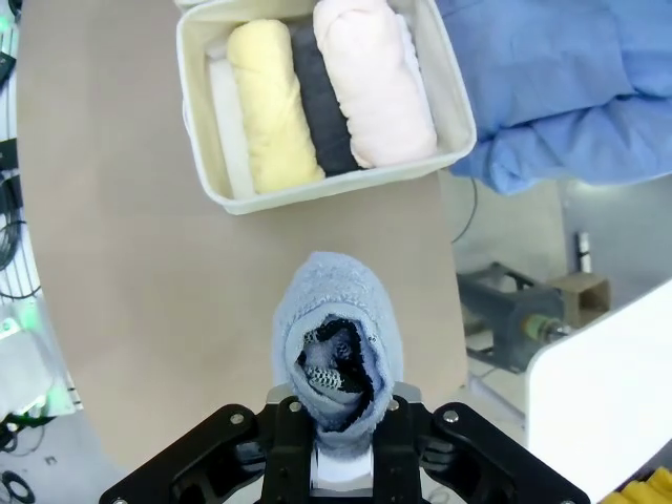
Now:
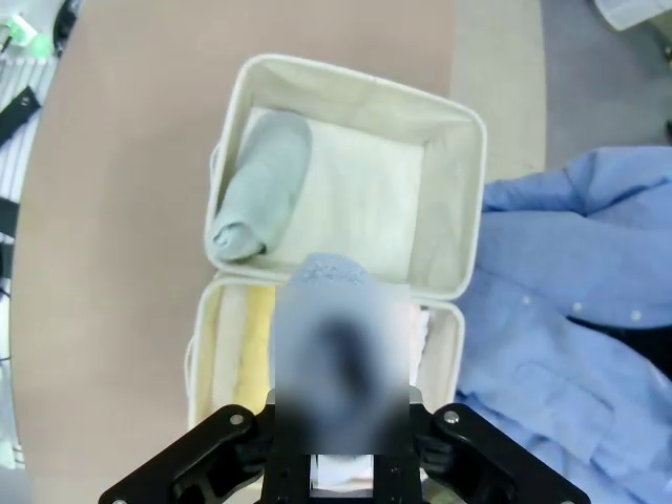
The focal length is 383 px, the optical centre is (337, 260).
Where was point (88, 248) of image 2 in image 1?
[81, 100]
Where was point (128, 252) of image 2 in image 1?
[117, 84]
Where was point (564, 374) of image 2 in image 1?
[553, 16]
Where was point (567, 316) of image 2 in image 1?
out of view
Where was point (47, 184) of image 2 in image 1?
[36, 75]
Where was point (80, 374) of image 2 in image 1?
[97, 219]
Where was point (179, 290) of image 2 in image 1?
[170, 93]
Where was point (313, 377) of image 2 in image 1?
moved
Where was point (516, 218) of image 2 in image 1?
out of view
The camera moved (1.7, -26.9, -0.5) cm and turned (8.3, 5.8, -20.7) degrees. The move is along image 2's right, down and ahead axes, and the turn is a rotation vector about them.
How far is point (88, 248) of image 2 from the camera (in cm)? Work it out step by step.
In image 1: (81, 100)
Lens distortion: too large to triangulate
Depth ≈ 42.4 cm
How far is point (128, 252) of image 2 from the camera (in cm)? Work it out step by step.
In image 1: (117, 84)
Lens distortion: too large to triangulate
Depth ≈ 43.9 cm
